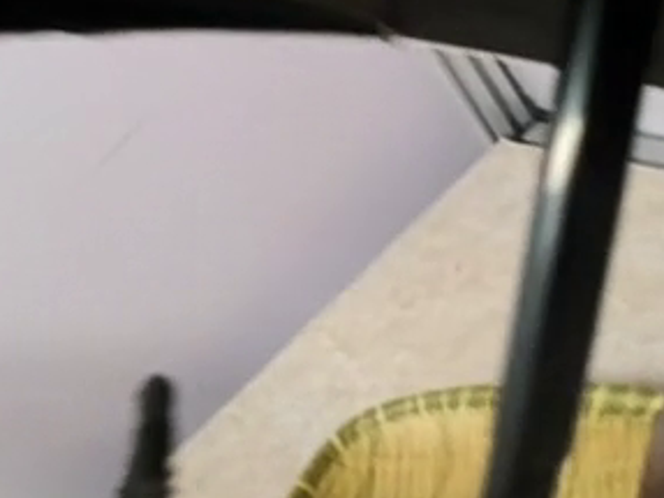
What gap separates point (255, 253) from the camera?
867mm

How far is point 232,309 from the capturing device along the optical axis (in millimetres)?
866

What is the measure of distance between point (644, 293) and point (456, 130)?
0.32 metres

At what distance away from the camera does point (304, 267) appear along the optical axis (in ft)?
2.91

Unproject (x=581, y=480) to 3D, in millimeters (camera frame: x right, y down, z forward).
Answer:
(114, 106, 530)

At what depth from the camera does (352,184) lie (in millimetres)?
894

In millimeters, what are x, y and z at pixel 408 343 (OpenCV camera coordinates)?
(48, 60, 745)

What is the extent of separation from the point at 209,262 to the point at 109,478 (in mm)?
172

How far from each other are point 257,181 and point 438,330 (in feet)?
0.65

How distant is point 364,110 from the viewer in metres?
0.89

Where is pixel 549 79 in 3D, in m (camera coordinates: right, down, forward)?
(0.165, -0.128, 0.882)

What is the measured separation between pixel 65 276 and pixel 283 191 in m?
0.17

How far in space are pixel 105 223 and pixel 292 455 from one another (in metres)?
0.21

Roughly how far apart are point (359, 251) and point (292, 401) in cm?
17.3

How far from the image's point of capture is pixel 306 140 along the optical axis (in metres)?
0.87

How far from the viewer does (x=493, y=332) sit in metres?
0.70

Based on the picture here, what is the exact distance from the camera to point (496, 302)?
722 mm

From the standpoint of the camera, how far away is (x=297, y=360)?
0.81m
